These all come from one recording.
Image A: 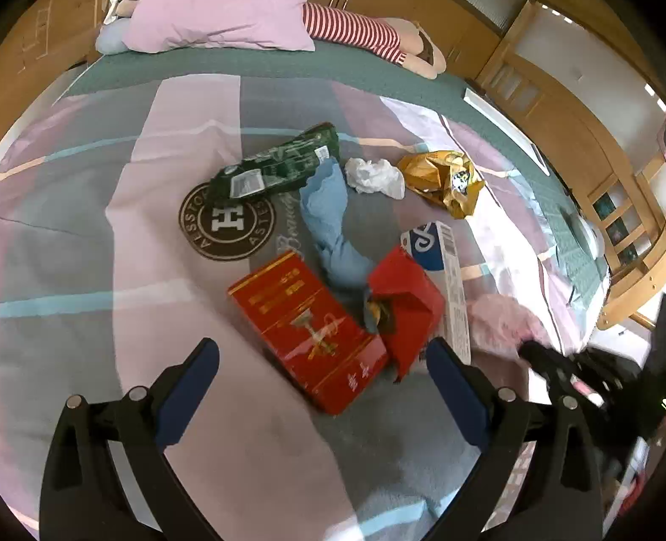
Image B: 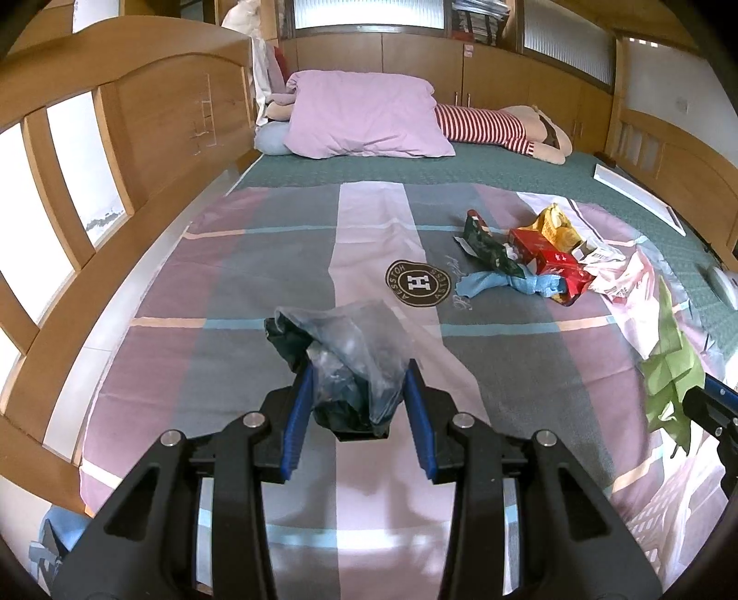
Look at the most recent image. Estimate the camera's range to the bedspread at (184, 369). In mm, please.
246
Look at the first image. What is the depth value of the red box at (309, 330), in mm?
153
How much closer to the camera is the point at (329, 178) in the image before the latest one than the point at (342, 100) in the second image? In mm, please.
515
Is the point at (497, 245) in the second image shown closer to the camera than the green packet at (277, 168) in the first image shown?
No
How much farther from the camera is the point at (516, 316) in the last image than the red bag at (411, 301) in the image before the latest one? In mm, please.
126
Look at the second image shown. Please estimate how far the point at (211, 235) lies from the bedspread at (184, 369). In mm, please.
266
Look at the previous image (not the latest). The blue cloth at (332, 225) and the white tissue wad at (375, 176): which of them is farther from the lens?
white tissue wad
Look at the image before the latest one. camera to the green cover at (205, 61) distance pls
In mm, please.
331
